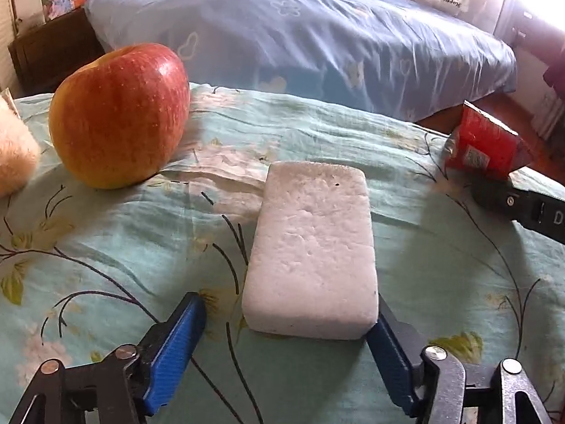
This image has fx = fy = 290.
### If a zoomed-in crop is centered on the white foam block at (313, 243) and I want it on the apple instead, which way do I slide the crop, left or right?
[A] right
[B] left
B

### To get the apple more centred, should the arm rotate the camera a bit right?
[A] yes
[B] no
B

